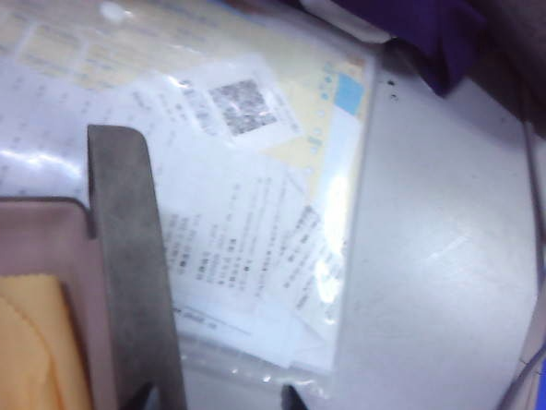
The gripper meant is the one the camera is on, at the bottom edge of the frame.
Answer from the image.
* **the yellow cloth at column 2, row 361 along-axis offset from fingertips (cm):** 4.2
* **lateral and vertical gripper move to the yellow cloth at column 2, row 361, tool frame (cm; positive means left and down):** [8.3, 3.7]
